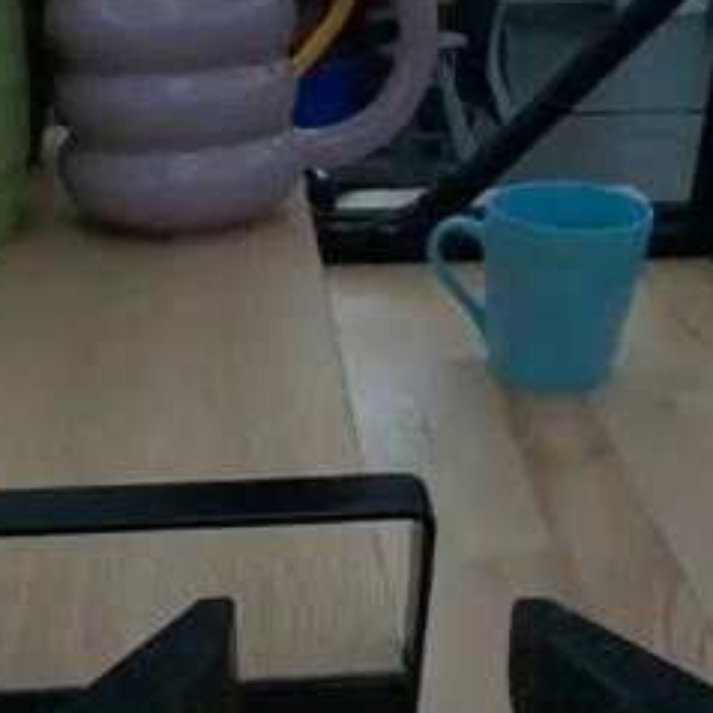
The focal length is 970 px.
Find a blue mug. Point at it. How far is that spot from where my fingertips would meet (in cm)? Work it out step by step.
Where the fingertips would meet: pixel (390, 653), depth ≈ 11.0 cm
Blue mug: pixel (552, 277), depth ≈ 50.5 cm
Ahead = object depth - fingertip depth = 50.5 - 11.0 = 39.5 cm
Right of the fingertips ≈ 12.1 cm
Down from the fingertips ≈ -12.7 cm
Total distance = sqrt(ahead^2 + right^2 + down^2) = sqrt(39.5^2 + 12.1^2 + (-12.7)^2) = 43.2 cm
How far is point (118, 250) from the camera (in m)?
0.32
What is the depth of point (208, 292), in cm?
28.5
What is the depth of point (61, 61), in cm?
31.8
